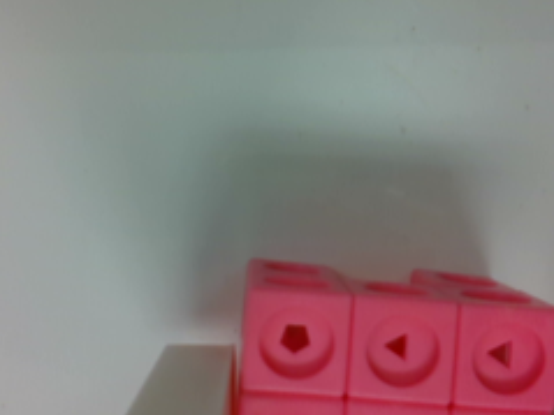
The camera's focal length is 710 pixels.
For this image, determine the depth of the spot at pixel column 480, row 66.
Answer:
Approximately 6.5 in
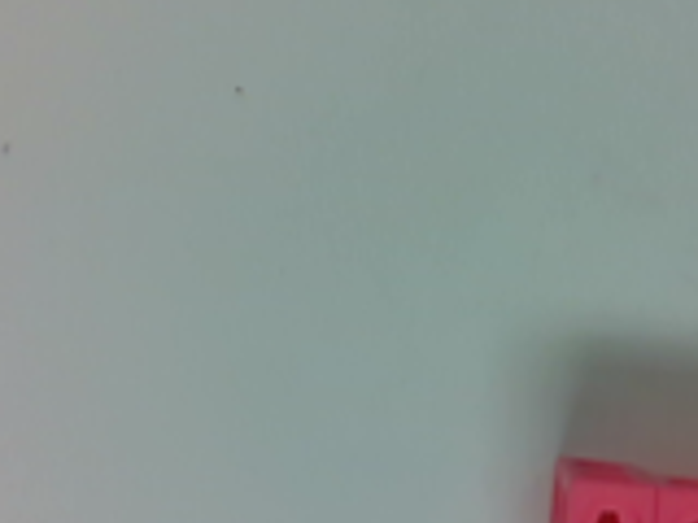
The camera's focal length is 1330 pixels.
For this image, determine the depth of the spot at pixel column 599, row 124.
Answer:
Approximately 13.0 in
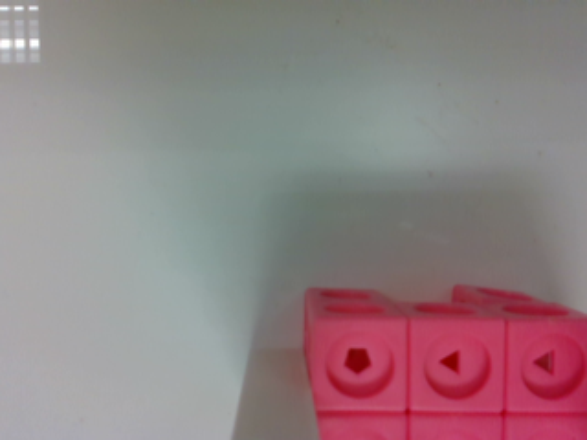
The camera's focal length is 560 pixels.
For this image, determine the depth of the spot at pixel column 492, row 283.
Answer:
Approximately 5.9 in
